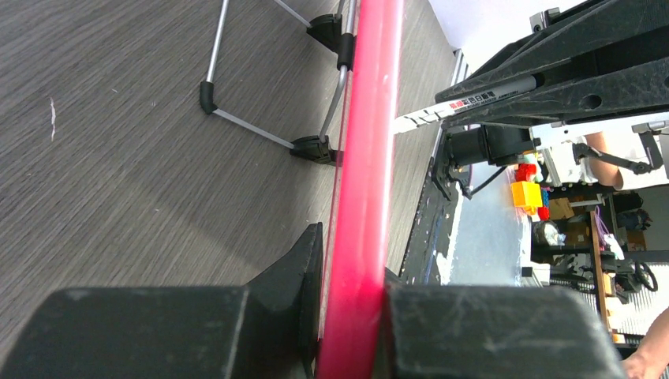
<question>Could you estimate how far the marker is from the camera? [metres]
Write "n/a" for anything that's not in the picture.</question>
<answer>Roughly 0.21m from the viewpoint.</answer>
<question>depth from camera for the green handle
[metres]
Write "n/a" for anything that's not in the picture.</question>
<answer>n/a</answer>
